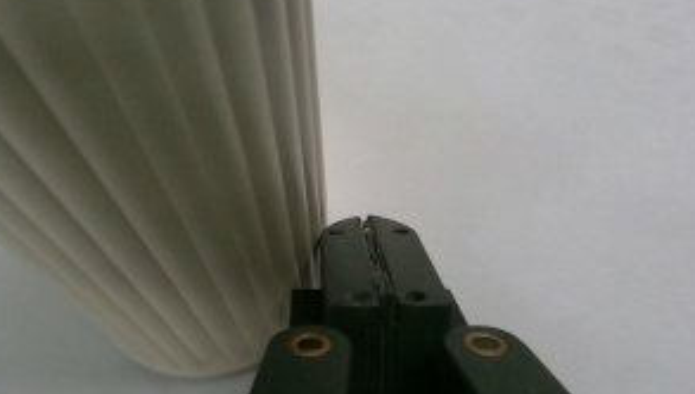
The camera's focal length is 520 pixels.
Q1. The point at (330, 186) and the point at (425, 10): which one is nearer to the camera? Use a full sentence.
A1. The point at (330, 186) and the point at (425, 10) differ in depth, and the closer of them is the point at (330, 186).

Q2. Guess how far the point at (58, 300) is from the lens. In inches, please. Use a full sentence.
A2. Seen from the camera, the point at (58, 300) lies at a depth of 4.6 in.

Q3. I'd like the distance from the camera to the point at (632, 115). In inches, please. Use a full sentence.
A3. Measured from the camera, the point at (632, 115) is 5.9 in away.

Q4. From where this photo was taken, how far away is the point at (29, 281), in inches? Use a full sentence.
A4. Seen from the camera, the point at (29, 281) lies at a depth of 4.7 in.

